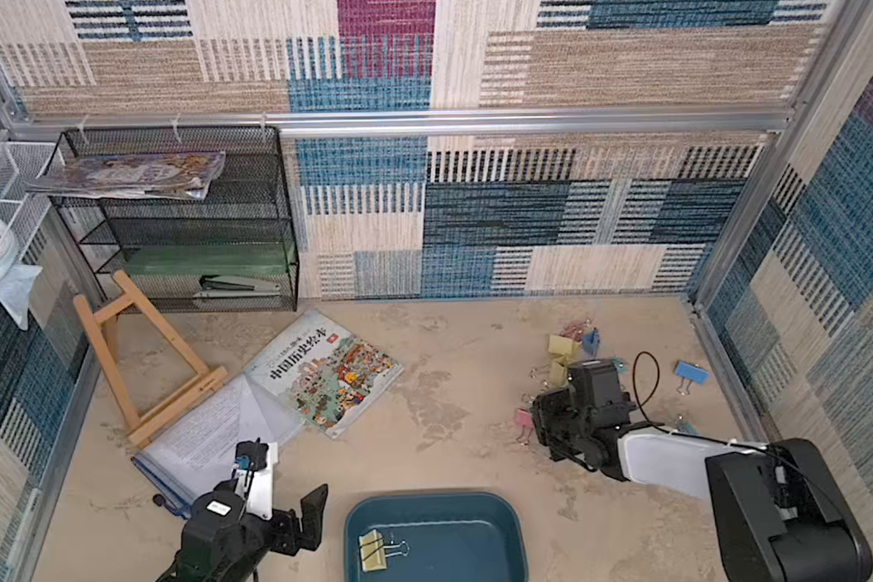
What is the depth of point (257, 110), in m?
0.949
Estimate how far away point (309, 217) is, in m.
1.117
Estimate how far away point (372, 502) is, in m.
0.917
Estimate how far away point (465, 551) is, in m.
0.911
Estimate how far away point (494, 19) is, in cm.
85.6
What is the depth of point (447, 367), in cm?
113.1
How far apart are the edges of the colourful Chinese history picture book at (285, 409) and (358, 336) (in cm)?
19.2
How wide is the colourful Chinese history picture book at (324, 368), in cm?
22.1
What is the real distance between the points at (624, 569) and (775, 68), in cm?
76.2
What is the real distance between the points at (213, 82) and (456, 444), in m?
0.666
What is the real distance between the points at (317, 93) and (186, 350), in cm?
45.0
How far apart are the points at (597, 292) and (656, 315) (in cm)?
11.9
